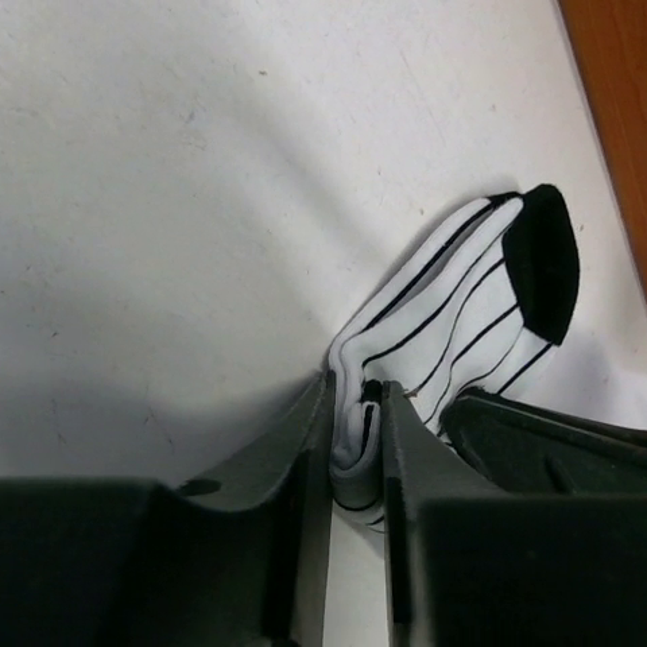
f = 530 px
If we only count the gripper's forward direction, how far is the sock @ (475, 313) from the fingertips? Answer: Approx. 4.0 centimeters.
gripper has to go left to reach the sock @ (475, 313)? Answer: no
